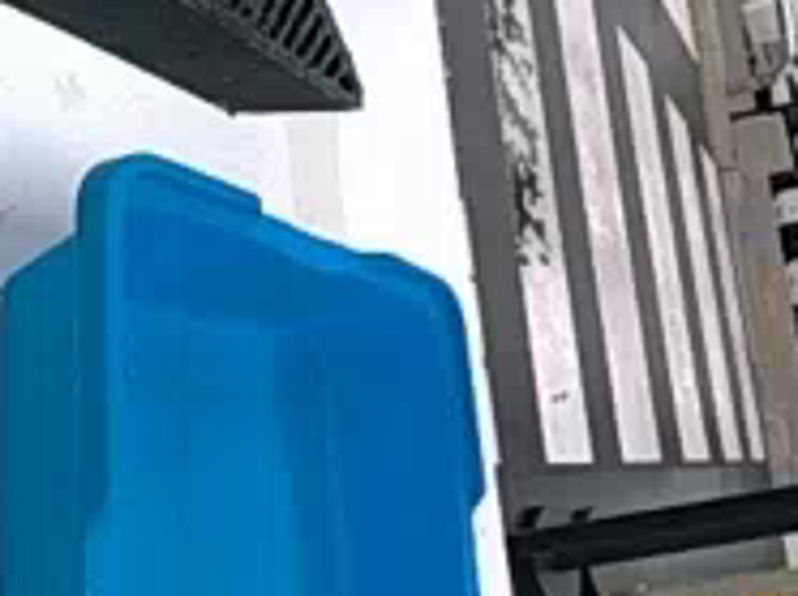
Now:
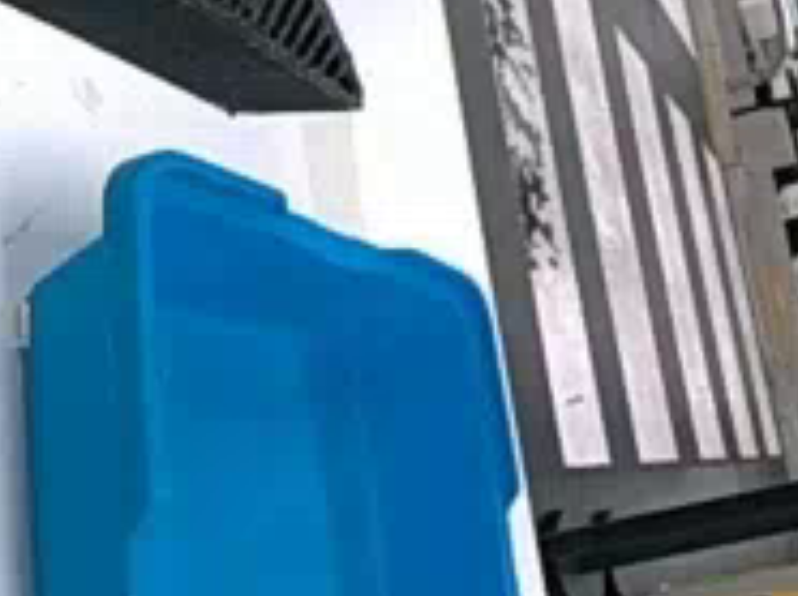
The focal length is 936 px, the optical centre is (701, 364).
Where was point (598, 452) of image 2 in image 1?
[581, 451]
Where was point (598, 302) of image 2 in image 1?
[587, 301]
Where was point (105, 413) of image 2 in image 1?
[70, 408]
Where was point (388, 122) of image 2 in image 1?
[376, 125]
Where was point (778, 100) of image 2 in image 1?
[777, 106]
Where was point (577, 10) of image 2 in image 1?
[579, 9]
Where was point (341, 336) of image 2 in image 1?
[314, 334]
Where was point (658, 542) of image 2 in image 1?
[639, 542]
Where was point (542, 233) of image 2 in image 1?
[534, 230]
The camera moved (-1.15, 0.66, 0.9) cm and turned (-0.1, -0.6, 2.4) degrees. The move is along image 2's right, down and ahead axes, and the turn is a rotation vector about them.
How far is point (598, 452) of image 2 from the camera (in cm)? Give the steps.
In image 1: (581, 451)
Lens distortion: small
Without the rotation = (581, 451) rotated by (0.1, 0.6, -2.4) degrees = (595, 454)
Parallax in x = 595 − 598 = -3 px, too small to triangulate
Depth ≈ 309.2 cm
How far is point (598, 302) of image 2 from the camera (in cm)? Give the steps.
In image 1: (587, 301)
Lens distortion: small
Without the rotation = (587, 301) rotated by (0.1, 0.6, -2.4) degrees = (594, 304)
Parallax in x = 594 − 598 = -4 px, too small to triangulate
Depth ≈ 339.9 cm
